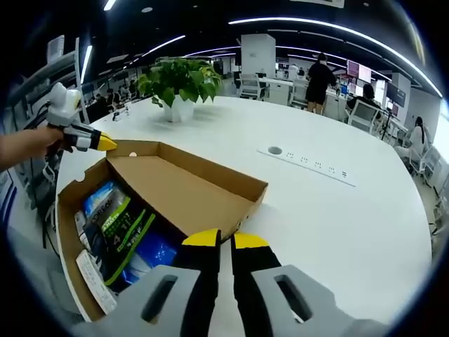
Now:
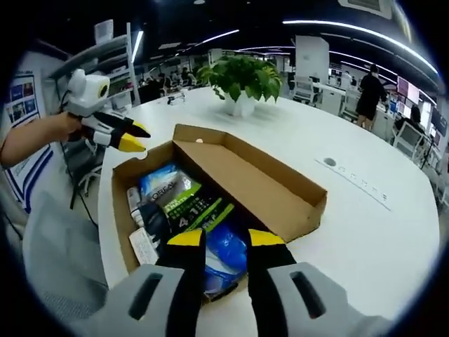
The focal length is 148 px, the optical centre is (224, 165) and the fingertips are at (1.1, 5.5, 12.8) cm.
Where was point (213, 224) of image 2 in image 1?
[139, 237]
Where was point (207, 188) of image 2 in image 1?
[134, 202]
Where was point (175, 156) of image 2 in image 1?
[110, 173]
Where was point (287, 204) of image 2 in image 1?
[223, 204]
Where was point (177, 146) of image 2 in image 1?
[109, 163]
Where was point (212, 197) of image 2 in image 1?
[138, 210]
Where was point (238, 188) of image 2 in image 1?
[164, 197]
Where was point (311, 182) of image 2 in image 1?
[249, 177]
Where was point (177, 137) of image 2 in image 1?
[111, 154]
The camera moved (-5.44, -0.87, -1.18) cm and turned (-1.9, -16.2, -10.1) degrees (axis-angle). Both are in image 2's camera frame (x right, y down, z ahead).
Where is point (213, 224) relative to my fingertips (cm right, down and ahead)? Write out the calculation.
In image 1: (139, 237)
Lens distortion: too large to triangulate
Estimated depth: about 17.1 cm
Right of the camera: about -1.4 cm
Down from the camera: about 7.1 cm
Offset = (right, down, depth) - fingertips = (-1.4, 7.1, 17.1) - (1.1, 5.5, 12.8) = (-2.5, 1.6, 4.3) cm
Would the fingertips close on that exact spot? no
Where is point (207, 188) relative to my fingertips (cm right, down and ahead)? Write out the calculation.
In image 1: (134, 202)
Lens distortion: too large to triangulate
Estimated depth: about 22.6 cm
Right of the camera = (x - centre x) * depth / focal length = (207 - 224) * 22.6 / 148 = -2.6 cm
Down from the camera = (y - centre y) * depth / focal length = (188 - 165) * 22.6 / 148 = 3.5 cm
Offset = (right, down, depth) - fingertips = (-2.6, 3.5, 22.6) - (1.1, 5.5, 12.8) = (-3.7, -2.0, 9.8) cm
Would the fingertips close on that exact spot? no
